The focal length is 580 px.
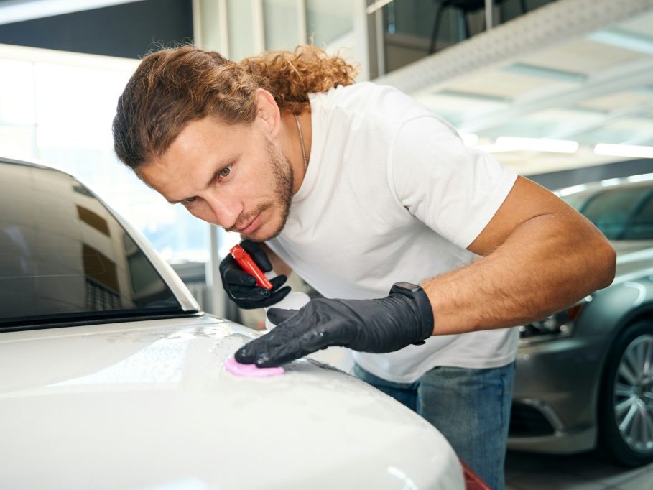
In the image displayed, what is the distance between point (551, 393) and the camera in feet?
7.75

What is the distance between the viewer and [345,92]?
125 cm

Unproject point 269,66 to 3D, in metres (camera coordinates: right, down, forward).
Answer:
(-0.13, -0.42, 1.35)

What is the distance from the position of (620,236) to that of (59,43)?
807cm

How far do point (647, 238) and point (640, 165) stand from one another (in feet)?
37.9

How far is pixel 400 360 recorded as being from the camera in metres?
1.43

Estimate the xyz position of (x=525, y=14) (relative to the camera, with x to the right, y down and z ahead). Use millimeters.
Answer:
(1550, -1799, 4484)

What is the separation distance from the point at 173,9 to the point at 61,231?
30.3 ft

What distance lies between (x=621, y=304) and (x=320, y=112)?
6.32ft

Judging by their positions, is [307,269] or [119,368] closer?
[119,368]

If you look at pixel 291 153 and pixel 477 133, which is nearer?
pixel 291 153

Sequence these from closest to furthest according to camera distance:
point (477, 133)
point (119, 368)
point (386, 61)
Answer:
point (119, 368), point (386, 61), point (477, 133)

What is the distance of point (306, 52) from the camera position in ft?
4.65

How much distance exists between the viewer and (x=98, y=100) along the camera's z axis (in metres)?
8.14

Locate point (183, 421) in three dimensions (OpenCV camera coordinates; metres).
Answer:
(-0.15, 0.19, 0.61)

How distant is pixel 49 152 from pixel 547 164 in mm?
9812

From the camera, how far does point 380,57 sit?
628 centimetres

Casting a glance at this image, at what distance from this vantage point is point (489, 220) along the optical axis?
97 centimetres

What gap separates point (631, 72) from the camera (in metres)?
5.63

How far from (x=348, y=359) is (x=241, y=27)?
8146mm

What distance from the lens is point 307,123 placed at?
4.18 ft

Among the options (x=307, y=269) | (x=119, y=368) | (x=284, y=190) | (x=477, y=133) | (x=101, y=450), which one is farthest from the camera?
(x=477, y=133)

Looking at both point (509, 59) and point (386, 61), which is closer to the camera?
point (509, 59)
